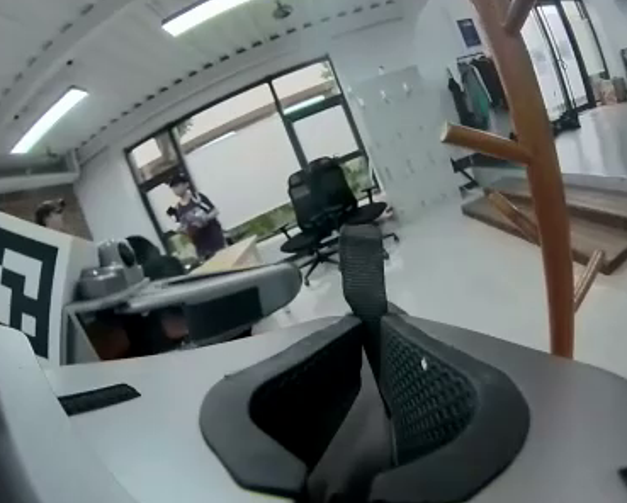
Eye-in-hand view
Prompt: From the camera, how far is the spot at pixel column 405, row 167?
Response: ~9.4 feet.

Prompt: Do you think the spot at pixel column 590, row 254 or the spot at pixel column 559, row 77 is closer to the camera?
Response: The spot at pixel column 590, row 254.

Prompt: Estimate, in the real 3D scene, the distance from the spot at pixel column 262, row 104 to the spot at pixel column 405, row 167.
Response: ~7.2 feet.

